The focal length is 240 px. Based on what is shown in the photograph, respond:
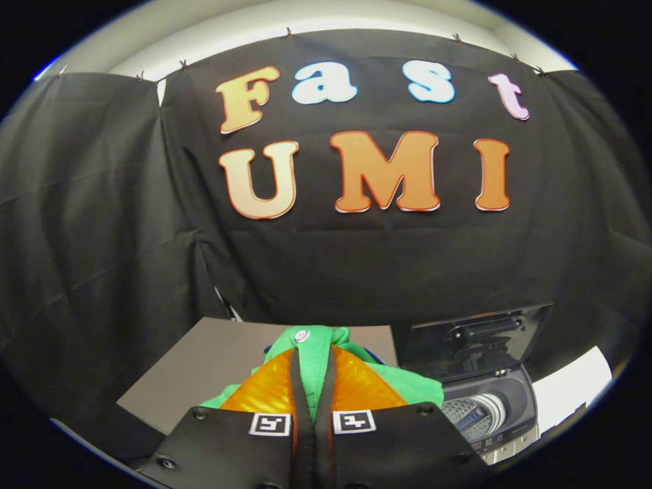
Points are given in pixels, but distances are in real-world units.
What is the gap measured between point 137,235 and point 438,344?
41.11 inches

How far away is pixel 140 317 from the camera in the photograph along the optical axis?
0.701 meters

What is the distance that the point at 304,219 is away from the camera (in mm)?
913

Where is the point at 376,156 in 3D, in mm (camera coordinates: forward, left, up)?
(790, -181, 359)

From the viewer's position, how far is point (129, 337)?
2.069 feet

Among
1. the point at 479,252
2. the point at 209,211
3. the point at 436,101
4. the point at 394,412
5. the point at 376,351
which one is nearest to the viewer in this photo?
the point at 394,412

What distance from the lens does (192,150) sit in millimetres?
865

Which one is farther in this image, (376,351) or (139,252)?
(139,252)

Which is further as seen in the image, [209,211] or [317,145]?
[209,211]

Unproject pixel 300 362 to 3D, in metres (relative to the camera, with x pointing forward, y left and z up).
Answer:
(0.109, 0.012, -0.070)

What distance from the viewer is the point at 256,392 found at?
0.259ft

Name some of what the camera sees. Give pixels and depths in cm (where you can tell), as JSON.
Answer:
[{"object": "green garment", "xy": [317, 360], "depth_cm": 11.1}, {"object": "washing machine", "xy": [485, 408]}]

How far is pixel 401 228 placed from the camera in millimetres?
857

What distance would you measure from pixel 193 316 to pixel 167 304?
16.9 centimetres

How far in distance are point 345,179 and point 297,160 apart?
197mm

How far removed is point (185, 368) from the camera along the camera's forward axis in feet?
0.966

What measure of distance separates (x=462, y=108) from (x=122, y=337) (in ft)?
5.465

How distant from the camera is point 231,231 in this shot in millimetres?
1004
